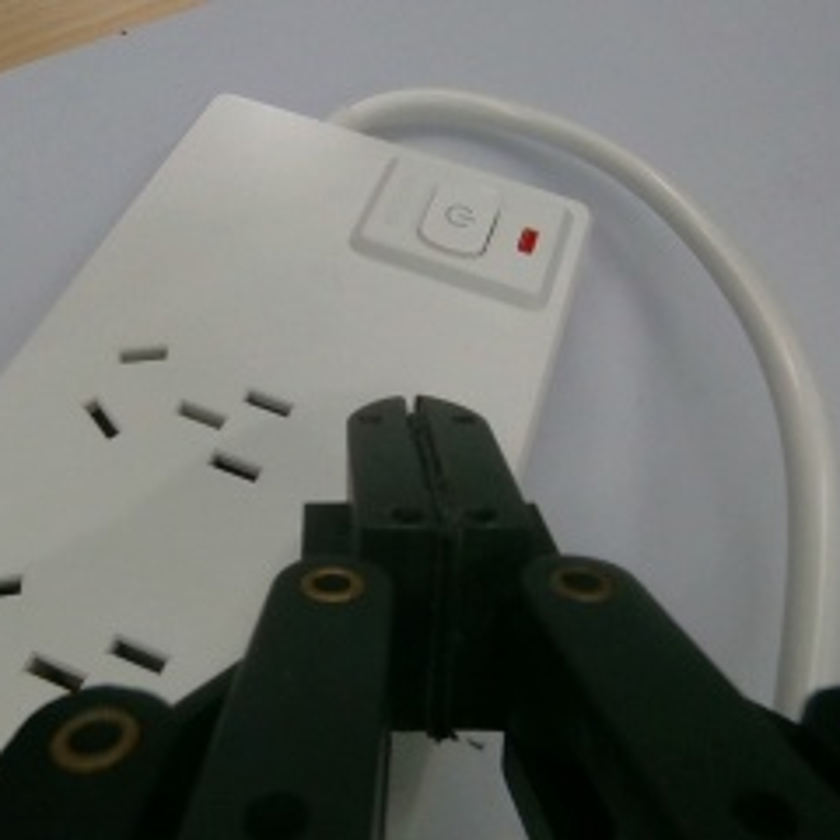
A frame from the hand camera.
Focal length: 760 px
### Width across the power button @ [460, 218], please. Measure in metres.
0.013 m

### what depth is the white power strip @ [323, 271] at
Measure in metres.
0.141 m

